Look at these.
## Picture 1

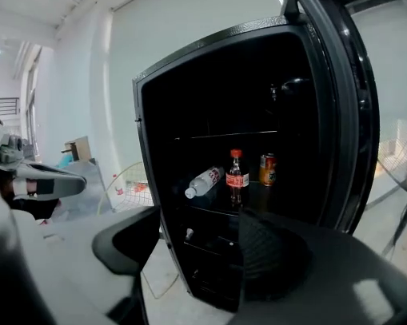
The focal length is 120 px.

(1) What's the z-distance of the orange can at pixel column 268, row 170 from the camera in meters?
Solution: 0.388
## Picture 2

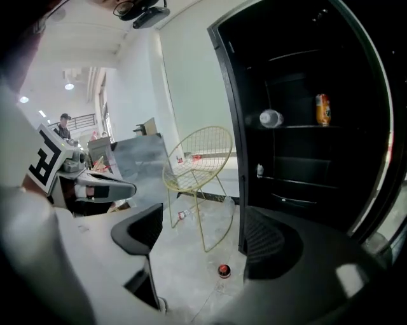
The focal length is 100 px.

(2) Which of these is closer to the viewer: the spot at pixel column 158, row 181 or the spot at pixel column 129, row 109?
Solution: spot at pixel column 158, row 181
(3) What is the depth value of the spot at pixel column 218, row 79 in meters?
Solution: 0.728
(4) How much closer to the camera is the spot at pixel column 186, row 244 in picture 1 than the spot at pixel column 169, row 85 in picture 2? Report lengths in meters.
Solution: 0.618
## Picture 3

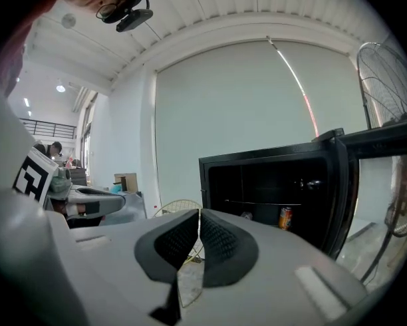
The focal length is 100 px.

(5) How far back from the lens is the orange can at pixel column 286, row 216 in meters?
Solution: 0.370
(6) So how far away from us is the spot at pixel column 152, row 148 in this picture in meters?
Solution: 1.163
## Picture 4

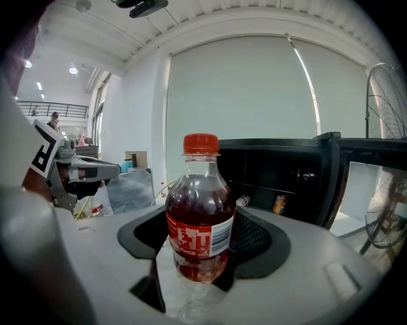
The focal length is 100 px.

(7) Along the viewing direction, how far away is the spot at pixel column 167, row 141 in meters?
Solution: 1.229
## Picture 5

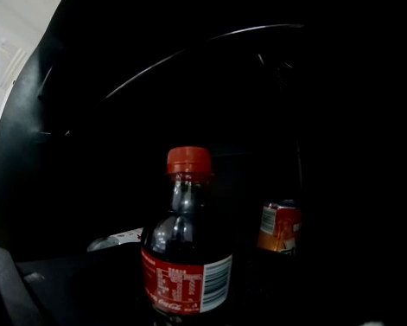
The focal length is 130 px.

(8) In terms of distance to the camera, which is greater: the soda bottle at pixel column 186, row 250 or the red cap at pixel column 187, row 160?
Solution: red cap
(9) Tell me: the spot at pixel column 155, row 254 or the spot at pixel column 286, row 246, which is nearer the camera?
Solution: spot at pixel column 155, row 254
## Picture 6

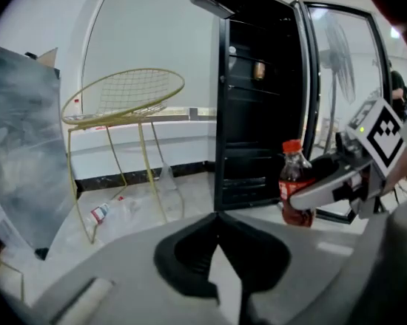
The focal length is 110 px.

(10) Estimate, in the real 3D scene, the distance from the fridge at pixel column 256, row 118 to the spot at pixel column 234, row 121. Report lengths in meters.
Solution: 0.144
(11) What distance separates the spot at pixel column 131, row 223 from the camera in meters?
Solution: 0.451
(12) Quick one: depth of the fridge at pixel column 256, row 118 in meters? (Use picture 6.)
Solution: 0.601
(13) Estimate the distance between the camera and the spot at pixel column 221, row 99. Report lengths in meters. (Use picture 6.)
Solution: 0.325
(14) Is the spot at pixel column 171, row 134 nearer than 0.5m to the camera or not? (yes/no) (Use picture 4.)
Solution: No.
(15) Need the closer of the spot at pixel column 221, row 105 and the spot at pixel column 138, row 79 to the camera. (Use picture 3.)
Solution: spot at pixel column 221, row 105
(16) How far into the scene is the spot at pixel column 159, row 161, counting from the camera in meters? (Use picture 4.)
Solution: 1.162
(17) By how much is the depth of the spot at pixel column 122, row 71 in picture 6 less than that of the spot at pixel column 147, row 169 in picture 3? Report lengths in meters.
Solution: 0.460
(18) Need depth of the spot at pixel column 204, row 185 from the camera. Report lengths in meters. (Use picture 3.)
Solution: 0.339
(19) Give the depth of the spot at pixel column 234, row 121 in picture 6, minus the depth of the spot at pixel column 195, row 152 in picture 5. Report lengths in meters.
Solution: 0.535
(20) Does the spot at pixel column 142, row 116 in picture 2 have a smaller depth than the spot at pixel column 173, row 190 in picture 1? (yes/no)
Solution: No.
